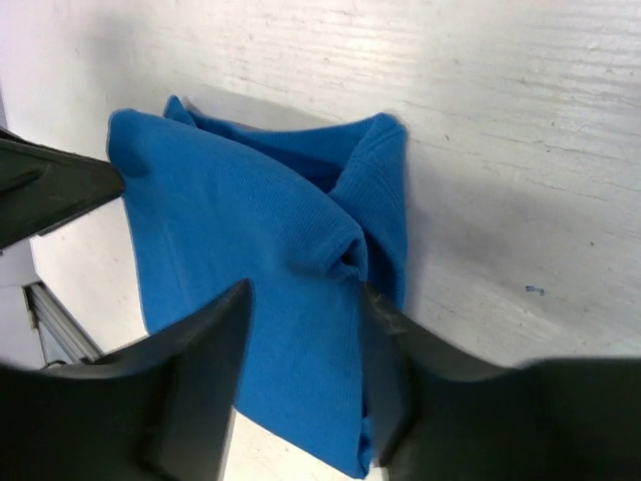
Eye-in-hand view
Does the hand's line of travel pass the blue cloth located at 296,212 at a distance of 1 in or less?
yep
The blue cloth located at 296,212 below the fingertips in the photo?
Nope.
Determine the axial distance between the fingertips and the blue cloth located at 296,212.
Roughly 1.2 in ahead of the tips.
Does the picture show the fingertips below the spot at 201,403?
Nope.
